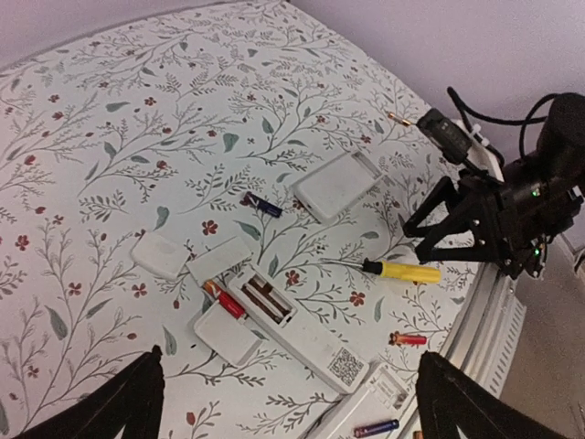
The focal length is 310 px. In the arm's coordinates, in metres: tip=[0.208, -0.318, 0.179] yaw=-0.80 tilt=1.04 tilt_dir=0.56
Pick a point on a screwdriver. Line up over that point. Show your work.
Screwdriver: pixel (425, 274)
Going straight down, the gripper lands at: (223, 381)
Offset right in the image: about 0.218 m
Offset up in the image: about 0.114 m
Image right, in the arm's axes = (cos(yaw), sin(yaw)) = (cos(-0.80), sin(-0.80)) = (0.697, -0.717)
Image up, in the arm's axes = (-sin(yaw), cos(yaw)) = (0.717, 0.697)
Move = offset right * image right + offset up * image up = 0.218 * (0.697, -0.717) + 0.114 * (0.717, 0.697) = (0.234, -0.077) m
Target = tip + move = (0.208, -0.318) + (0.234, -0.077) = (0.442, -0.395) m
Length of the move = sqrt(0.234^2 + (-0.077)^2) = 0.246 m
Lined up before moving (within 0.02 m)? 0.246 >= 0.02, so no
